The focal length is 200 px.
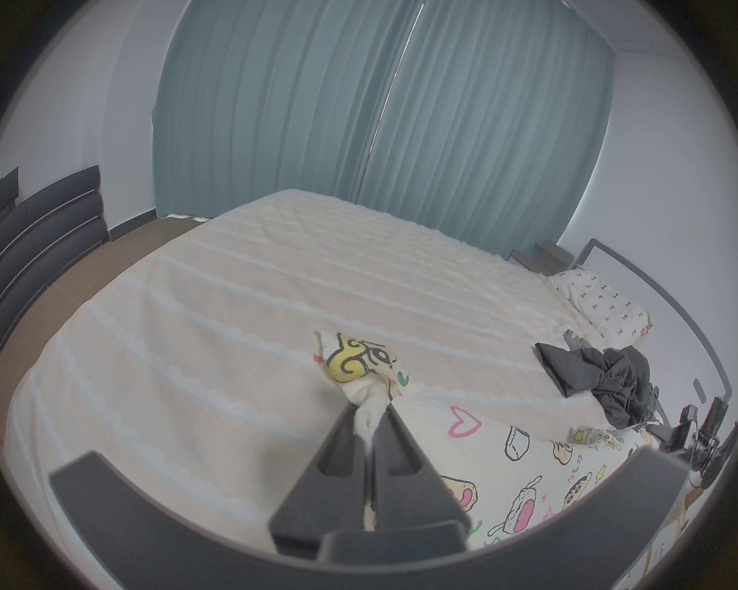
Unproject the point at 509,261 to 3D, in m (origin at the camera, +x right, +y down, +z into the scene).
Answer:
(1.177, -0.280, 1.425)

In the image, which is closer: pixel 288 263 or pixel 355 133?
pixel 288 263

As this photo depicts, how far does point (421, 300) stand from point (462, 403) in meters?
0.210

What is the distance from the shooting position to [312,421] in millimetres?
162

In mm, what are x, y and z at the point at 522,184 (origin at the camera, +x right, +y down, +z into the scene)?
(1081, -767, 1052)

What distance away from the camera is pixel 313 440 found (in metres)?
0.148

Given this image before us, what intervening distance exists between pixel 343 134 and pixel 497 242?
1.291 m

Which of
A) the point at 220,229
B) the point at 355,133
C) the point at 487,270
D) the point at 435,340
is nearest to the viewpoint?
the point at 435,340

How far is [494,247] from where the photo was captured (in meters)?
1.340

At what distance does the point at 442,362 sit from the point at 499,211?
1390mm

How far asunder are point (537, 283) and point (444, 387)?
1.054 metres

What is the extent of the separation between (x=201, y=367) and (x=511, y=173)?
5.439ft

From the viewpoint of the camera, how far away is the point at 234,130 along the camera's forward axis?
0.900 m

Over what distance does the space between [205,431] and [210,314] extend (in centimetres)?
14.7

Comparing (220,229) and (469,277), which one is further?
(469,277)

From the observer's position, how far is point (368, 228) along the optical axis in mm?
668

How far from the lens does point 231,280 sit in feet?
0.909

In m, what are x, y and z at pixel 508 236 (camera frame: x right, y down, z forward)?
(1.074, -0.450, 1.286)

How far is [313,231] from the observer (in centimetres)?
51.0

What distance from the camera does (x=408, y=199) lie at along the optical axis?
1.152 m

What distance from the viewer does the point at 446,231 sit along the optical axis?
1264 millimetres

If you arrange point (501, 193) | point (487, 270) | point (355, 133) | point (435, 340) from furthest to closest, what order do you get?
1. point (501, 193)
2. point (355, 133)
3. point (487, 270)
4. point (435, 340)

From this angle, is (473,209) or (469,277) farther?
(473,209)
